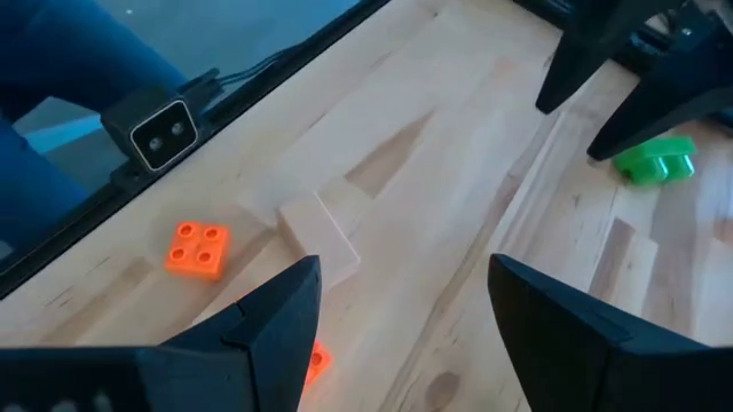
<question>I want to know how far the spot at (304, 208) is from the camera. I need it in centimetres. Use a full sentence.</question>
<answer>Relative to the camera, the spot at (304, 208) sits at a depth of 25 centimetres.</answer>
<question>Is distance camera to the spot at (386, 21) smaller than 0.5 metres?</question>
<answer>yes</answer>
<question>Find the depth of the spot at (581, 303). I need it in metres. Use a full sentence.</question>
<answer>Relative to the camera, the spot at (581, 303) sits at a depth of 0.07 metres.</answer>
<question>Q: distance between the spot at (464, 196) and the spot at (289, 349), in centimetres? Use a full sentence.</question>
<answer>The estimated distance from the spot at (289, 349) to the spot at (464, 196) is 26 centimetres.</answer>
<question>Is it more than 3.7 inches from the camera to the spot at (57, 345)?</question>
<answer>yes</answer>
